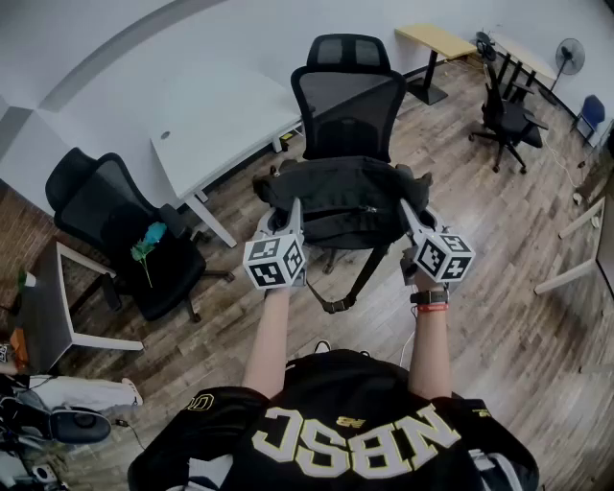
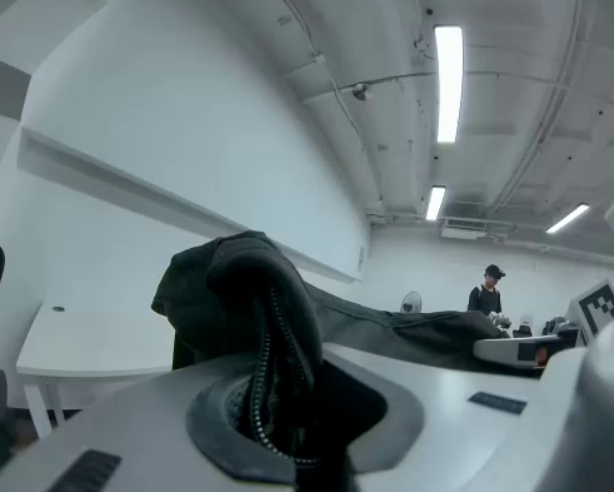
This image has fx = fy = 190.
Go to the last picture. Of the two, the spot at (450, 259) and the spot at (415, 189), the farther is the spot at (450, 259).
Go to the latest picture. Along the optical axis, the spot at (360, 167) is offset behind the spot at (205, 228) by 1.59 metres.
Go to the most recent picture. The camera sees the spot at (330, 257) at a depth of 2.65 metres.
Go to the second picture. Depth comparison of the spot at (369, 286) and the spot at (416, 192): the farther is the spot at (369, 286).
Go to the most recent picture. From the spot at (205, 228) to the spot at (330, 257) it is 1.83 metres.
